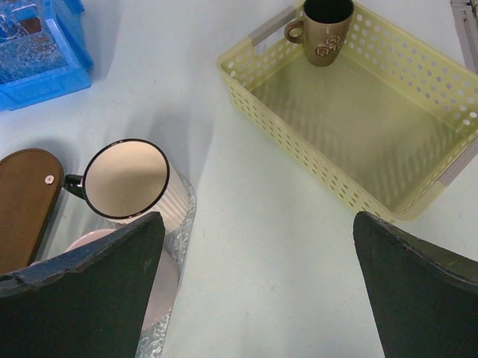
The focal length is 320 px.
[INFO] gripper lateral delta to the brown mug: Right by 95 mm
[INFO] lateral move to align with the yellow basket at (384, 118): Right by 176 mm
